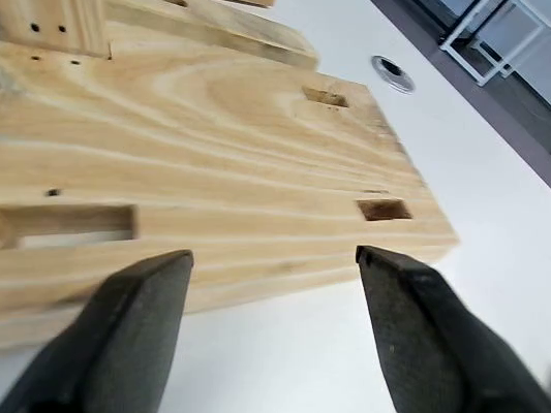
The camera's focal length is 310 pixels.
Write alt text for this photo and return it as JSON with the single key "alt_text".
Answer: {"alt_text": "Two black gripper fingers in front of a pale wooden board with rectangular slots, lying on a white table."}
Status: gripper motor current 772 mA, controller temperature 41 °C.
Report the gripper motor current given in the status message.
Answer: 772 mA
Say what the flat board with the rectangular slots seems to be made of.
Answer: It seems to be made of light-coloured wood with a visible grain.
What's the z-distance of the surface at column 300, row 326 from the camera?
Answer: About 14.1 centimetres.
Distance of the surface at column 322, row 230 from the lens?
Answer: About 14.6 centimetres.
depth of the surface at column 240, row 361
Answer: About 12.4 centimetres.
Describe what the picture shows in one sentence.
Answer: A wrist camera view shows two dark gripper fingers near a flat, light-coloured wooden board with rectangular cutouts on a white tabletop, with more wooden pieces at the top left.
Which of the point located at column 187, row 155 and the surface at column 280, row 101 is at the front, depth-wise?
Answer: The point located at column 187, row 155.
